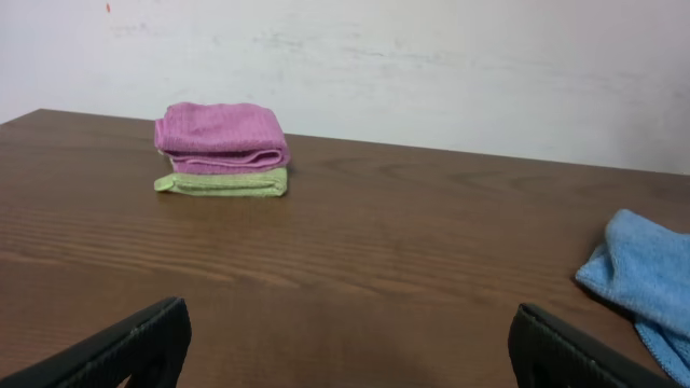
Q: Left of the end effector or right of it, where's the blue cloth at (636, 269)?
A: Right.
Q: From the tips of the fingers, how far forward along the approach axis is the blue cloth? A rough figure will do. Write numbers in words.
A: Twenty centimetres.
